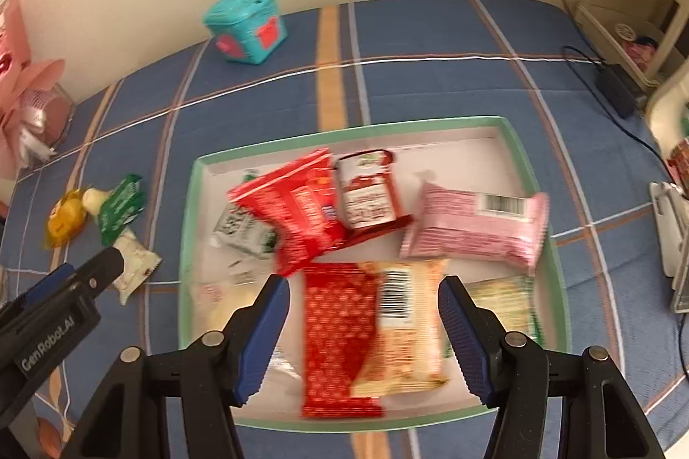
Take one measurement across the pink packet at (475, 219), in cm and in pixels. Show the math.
Actual size ≈ 4.7 cm
Edge pixels: (471, 259), (479, 193)
Apparent size = √((479 − 471)² + (259 − 193)²) = 66 px
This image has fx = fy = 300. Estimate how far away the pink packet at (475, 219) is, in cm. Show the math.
Depth = focal length × actual size ÷ apparent size = 300 × 4.7 ÷ 66 = 21.4 cm
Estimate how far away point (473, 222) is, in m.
0.199
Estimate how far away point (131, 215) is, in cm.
26.7
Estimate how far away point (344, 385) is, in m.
0.184
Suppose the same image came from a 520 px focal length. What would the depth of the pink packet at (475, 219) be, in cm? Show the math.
Depth = focal length × actual size ÷ apparent size = 520 × 4.7 ÷ 66 = 37.0 cm
